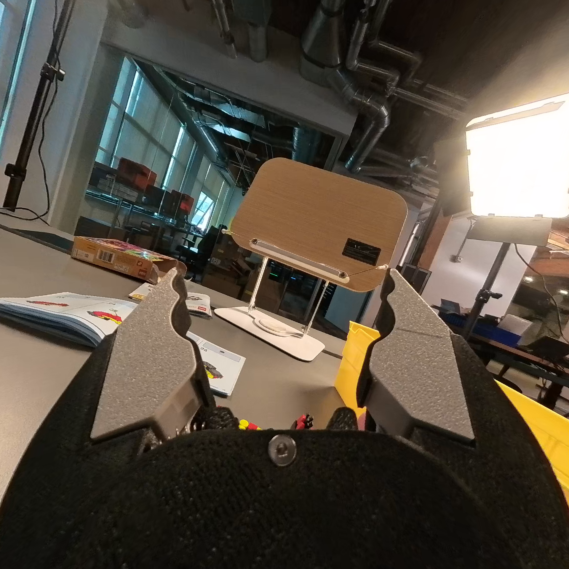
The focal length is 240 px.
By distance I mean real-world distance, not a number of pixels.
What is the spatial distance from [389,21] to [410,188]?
7.352ft

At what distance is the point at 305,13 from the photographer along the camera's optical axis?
2346mm

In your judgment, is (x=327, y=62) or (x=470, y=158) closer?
(x=470, y=158)

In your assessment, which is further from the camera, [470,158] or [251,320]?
[470,158]

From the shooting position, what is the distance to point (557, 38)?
1.79m

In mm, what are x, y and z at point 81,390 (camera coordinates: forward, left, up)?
(66, 56, -29)

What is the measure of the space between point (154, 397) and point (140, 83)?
17.642 feet

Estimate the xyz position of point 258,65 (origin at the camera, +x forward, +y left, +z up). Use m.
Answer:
(2.622, 0.288, 2.410)

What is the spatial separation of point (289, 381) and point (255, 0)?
295.8 cm

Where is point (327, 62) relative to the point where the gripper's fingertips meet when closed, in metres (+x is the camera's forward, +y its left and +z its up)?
(2.189, -0.421, 2.163)

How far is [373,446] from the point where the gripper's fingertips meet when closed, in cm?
11.5

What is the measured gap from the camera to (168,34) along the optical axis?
8.550 feet

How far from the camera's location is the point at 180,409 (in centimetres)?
6.6

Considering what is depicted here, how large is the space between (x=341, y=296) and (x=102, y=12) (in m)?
4.92

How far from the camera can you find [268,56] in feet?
8.56

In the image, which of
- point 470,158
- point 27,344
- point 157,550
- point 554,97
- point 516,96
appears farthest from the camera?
point 516,96

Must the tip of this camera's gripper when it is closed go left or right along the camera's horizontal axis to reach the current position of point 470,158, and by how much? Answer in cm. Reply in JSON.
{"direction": "right", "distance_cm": 50.3}

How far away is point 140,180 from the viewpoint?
3730 millimetres

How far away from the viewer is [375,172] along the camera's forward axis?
3.47 m

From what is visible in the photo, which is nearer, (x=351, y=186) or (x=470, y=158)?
(x=351, y=186)

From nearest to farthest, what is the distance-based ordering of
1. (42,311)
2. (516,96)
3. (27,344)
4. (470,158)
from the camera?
(27,344) < (42,311) < (470,158) < (516,96)

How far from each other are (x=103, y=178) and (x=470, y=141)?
4.00m

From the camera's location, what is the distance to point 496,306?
4.19m

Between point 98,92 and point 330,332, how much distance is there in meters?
4.46

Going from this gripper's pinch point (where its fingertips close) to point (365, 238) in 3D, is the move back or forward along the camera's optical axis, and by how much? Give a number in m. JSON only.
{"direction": "forward", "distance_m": 0.339}

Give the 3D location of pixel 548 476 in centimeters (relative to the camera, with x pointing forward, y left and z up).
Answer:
(4.9, -5.5, -4.0)

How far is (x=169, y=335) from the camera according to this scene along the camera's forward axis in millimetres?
83
